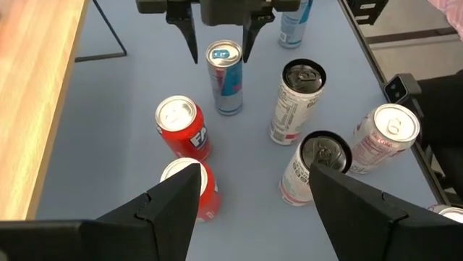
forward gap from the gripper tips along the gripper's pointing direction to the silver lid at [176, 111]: 7.8 inches
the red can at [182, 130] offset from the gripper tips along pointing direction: 7.2 inches
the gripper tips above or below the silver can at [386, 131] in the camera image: below
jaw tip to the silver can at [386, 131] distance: 9.9 inches
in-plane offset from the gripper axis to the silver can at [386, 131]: 7.0 inches to the right, 1.6 inches down
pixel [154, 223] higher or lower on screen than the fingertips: lower
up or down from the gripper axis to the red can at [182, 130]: down
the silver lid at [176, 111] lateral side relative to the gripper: left
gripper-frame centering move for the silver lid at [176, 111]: 3.4 inches to the left, 0.9 inches down
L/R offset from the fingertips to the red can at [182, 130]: 3.0 inches to the left
